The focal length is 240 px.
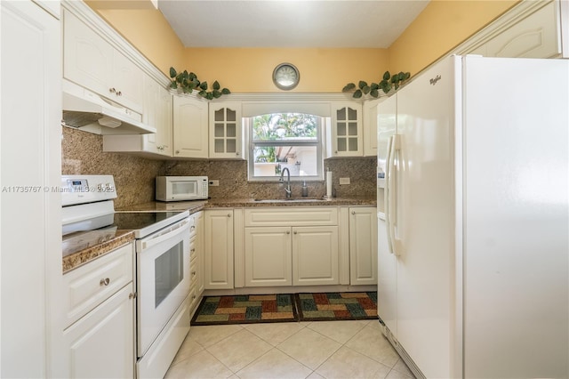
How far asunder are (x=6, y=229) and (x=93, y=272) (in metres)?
0.42

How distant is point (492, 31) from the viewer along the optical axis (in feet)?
5.09

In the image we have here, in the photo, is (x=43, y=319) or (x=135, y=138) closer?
(x=43, y=319)

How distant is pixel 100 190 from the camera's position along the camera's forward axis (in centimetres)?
157

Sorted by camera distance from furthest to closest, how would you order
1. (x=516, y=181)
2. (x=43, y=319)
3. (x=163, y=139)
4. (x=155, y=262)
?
(x=163, y=139) → (x=155, y=262) → (x=516, y=181) → (x=43, y=319)

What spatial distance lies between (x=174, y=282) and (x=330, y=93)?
2423 mm

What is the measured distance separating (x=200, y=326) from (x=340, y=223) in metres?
1.54

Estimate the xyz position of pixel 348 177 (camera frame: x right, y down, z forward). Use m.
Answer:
(0.79, -0.15, 2.95)

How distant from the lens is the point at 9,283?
545mm

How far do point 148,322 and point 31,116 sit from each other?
3.47 ft

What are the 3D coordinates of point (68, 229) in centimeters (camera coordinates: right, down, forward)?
(-105, 20, 115)

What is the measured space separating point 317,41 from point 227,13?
1.03m

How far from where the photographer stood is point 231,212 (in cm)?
232

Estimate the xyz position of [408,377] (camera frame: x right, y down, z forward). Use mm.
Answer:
(735, 1115, 1404)

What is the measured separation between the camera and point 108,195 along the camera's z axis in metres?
1.62

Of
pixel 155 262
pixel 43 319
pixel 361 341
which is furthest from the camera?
pixel 361 341

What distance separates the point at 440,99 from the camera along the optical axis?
3.64 ft

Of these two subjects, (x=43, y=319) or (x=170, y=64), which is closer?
(x=43, y=319)

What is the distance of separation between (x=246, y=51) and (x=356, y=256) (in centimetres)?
262

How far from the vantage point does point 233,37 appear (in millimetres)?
2604

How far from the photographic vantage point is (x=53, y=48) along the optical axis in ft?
2.17

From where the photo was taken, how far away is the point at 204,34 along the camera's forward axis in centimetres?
254

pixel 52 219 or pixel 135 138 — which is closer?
pixel 52 219
